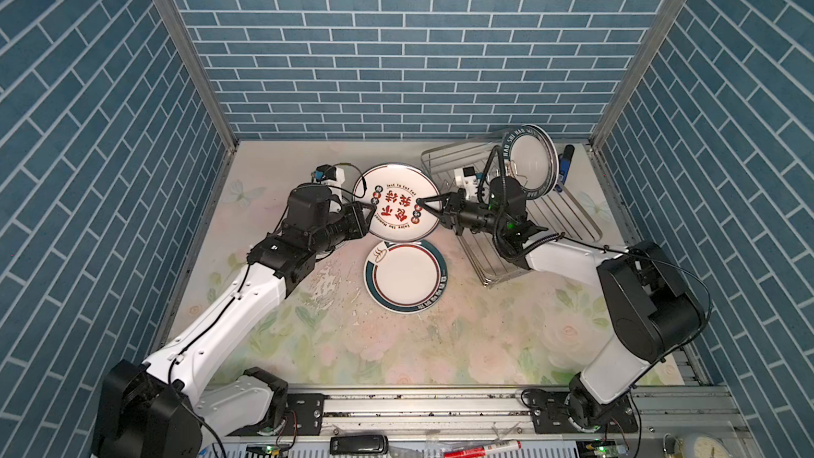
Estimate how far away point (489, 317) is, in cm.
88.5
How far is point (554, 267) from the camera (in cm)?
62.5
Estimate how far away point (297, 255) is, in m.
0.573
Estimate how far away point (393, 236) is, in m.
0.781
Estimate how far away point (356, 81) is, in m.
1.097
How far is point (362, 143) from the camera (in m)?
1.266
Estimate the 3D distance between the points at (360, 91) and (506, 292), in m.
0.676
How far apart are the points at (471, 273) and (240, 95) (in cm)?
82.5
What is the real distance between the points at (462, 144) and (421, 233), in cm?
38.2
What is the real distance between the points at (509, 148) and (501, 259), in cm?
46.2
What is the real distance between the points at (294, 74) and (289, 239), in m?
0.623
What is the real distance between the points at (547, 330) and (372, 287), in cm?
40.8
